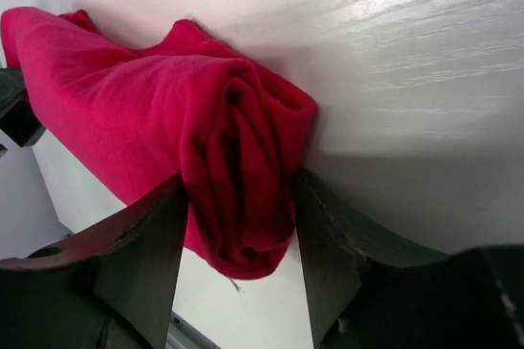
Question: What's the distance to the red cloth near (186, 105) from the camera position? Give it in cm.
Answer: Approximately 12.3 cm

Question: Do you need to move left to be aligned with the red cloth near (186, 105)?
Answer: Yep

